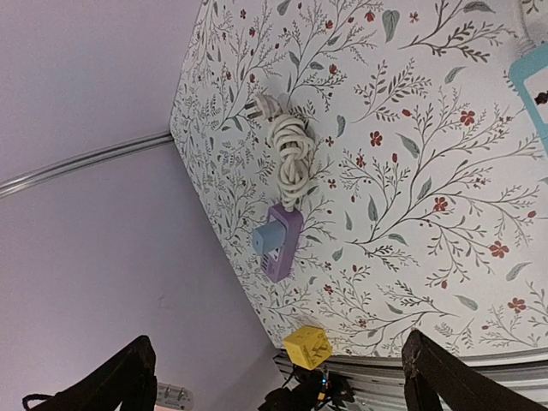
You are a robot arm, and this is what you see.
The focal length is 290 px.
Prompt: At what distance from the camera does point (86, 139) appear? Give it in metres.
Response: 0.665 m

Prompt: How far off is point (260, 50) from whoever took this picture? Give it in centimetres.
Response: 39.0 cm

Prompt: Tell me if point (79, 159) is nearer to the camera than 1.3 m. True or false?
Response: true

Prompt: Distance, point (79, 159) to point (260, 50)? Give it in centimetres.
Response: 63.1 cm

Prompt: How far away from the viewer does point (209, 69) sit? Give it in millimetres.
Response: 526 mm

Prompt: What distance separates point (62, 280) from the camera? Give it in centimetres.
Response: 58.9 cm

